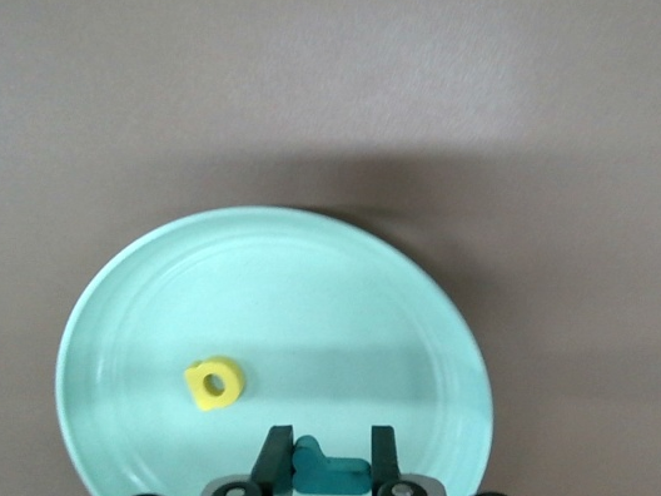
real distance point column 102, row 163 to the small teal foam letter at column 332, row 472	0.168 meters
range to point column 563, row 203	0.204 meters
the smooth mint plate at column 144, row 326 to point column 408, row 77 straight line	0.161 meters
point column 408, row 77 depth from viewpoint	0.202 meters
